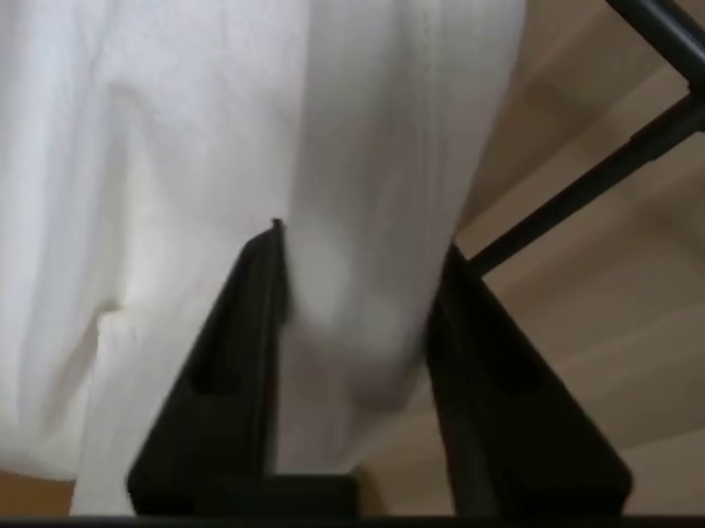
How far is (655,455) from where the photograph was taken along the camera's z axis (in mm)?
716

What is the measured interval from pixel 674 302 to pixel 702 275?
0.05m

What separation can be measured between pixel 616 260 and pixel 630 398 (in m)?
0.21

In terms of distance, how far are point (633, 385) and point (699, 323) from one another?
131 millimetres

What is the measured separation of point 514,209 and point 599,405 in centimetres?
32.6

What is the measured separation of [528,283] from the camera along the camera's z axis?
74.1 centimetres

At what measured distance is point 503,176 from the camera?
0.69 meters

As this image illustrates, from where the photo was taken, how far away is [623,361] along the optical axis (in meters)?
0.69

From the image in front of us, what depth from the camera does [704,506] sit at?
0.69m

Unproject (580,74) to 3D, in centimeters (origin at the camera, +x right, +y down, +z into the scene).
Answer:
(27.0, -22.6, 58.4)

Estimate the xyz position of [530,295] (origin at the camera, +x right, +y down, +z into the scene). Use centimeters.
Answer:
(27.0, 4.8, 74.4)

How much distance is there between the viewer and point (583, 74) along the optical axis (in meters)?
0.58

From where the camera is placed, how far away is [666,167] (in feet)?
1.87

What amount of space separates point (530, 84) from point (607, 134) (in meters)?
0.11

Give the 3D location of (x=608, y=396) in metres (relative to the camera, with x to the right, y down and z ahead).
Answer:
(0.373, 0.195, 0.721)

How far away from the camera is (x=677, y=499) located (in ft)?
2.38

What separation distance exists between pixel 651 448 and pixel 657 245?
1.031ft

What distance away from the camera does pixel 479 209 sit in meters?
0.72
